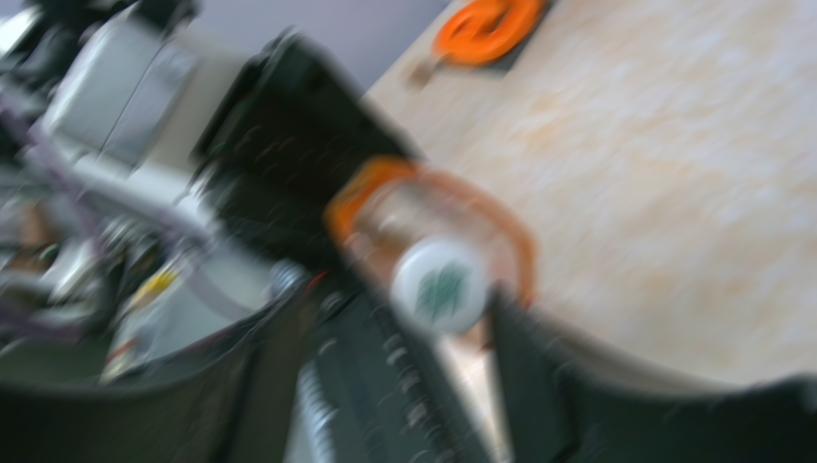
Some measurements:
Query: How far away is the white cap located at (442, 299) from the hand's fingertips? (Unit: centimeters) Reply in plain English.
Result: Distance from the fingertips to the white cap located at (442, 299): 2.4 centimeters.
